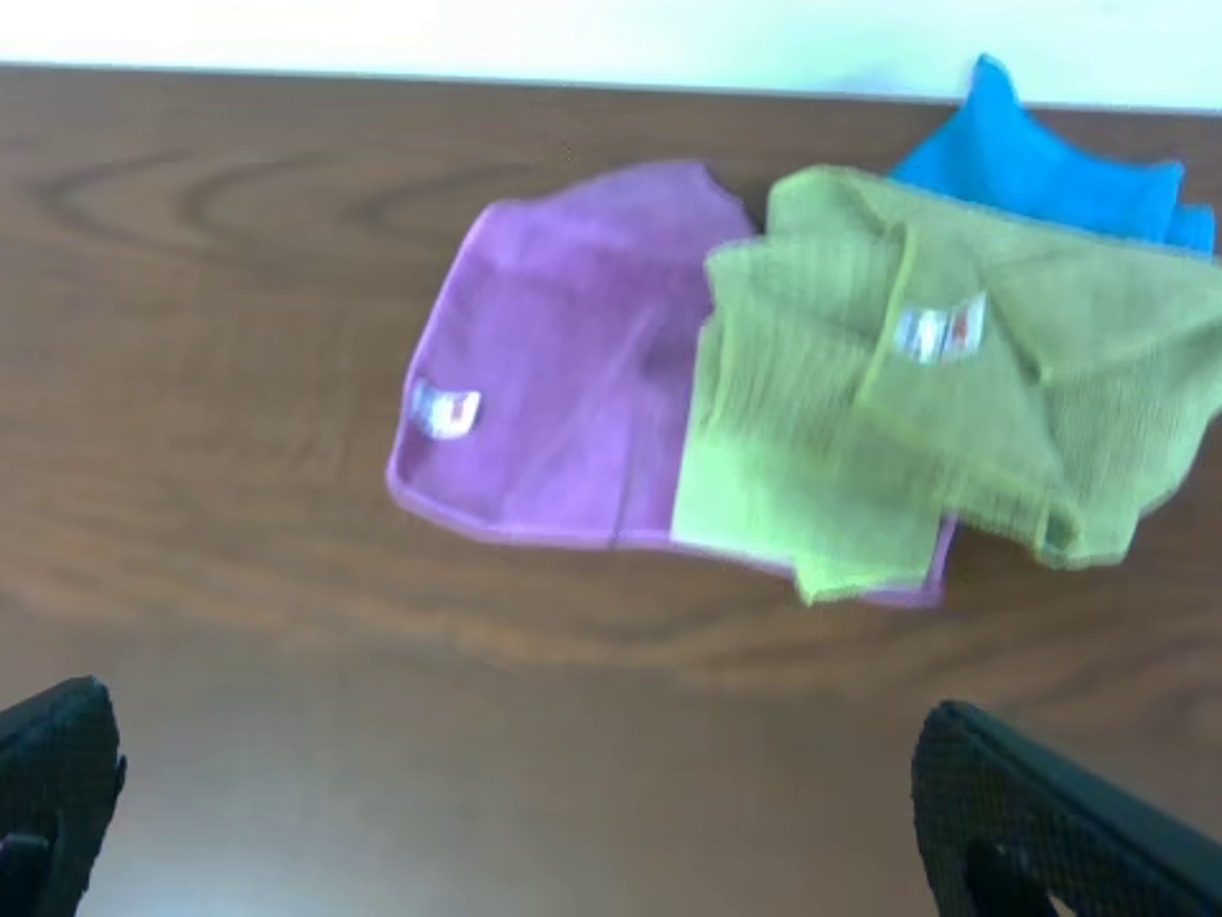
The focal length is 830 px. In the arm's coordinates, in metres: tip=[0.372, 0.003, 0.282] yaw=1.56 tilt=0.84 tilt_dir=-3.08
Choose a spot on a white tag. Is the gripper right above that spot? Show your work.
White tag: pixel (444, 408)
Spot straight below the gripper: (564, 798)
Offset right in the image ≈ -0.056 m
Offset up in the image ≈ 0.177 m
Image right, in the arm's axes = (cos(yaw), sin(yaw)) = (cos(1.56), sin(1.56)) = (0.011, 1.000)
Image up, in the arm's axes = (-sin(yaw), cos(yaw)) = (-1.000, 0.011)
Move = offset right × image right + offset up × image up = -0.056 × (0.011, 1.000) + 0.177 × (-1.000, 0.011) = (-0.178, -0.054) m
New position = tip + move = (0.372, 0.003) + (-0.178, -0.054) = (0.194, -0.051) m
Distance to move = √((-0.178)² + (-0.054)²) = 0.186 m
Lined up (within 0.02 m)? 0.186 ≥ 0.02, so no
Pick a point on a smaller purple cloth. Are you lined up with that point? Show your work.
Smaller purple cloth: pixel (551, 378)
Spot straight below the gripper: (564, 798)
Offset right in the image ≈ -0.003 m
Offset up in the image ≈ 0.194 m
Image right, in the arm's axes = (cos(yaw), sin(yaw)) = (cos(1.56), sin(1.56)) = (0.011, 1.000)
Image up, in the arm's axes = (-sin(yaw), cos(yaw)) = (-1.000, 0.011)
Move = offset right × image right + offset up × image up = -0.003 × (0.011, 1.000) + 0.194 × (-1.000, 0.011) = (-0.194, -0.001) m
New position = tip + move = (0.372, 0.003) + (-0.194, -0.001) = (0.178, 0.002) m
Distance to move = √((-0.194)² + (-0.001)²) = 0.194 m
Lined up (within 0.02 m)? 0.194 ≥ 0.02, so no
